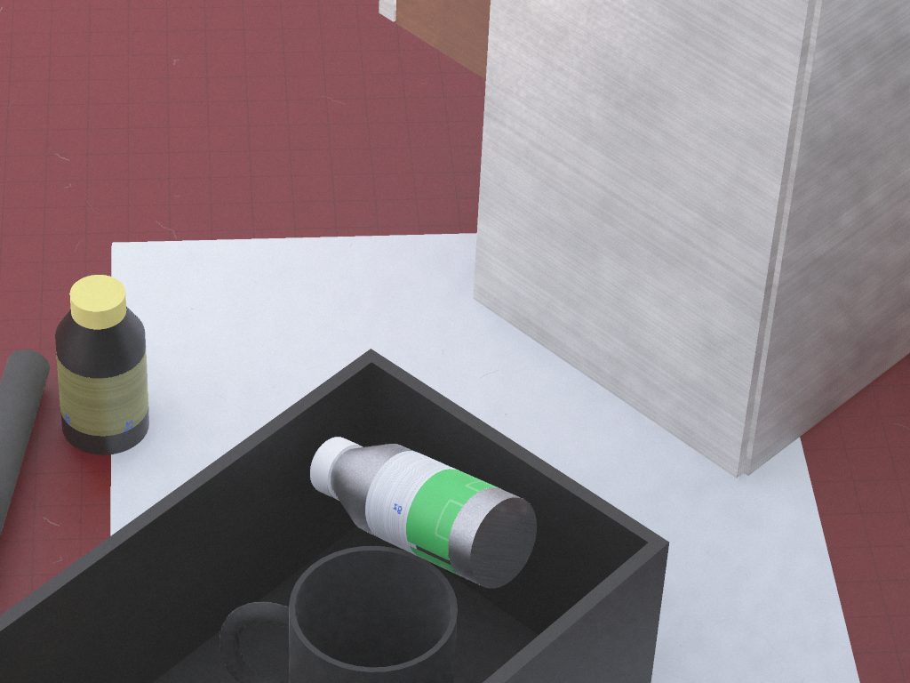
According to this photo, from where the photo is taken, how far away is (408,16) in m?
1.661

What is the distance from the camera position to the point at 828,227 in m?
1.525

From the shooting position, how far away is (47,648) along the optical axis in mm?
1388

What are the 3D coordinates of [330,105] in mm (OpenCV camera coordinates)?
(-80, -152, 1845)

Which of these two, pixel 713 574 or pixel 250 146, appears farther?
pixel 250 146

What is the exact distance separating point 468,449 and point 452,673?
123 millimetres

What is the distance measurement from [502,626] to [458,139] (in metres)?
0.415

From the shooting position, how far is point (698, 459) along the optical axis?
1621 mm

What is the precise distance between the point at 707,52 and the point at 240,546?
1.145ft

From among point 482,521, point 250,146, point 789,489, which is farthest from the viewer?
point 250,146

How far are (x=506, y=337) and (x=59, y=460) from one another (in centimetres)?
27.5

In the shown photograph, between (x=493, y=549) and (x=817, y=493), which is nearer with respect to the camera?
(x=493, y=549)

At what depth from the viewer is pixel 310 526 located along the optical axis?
153.0 cm

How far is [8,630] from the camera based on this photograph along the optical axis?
1.355 m

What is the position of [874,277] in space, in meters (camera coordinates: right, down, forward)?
(0.234, -0.036, 1.601)

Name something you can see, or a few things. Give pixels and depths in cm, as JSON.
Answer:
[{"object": "mug", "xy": [358, 622], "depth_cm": 146.0}]

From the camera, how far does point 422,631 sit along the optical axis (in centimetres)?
145.1

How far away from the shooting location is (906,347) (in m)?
1.686
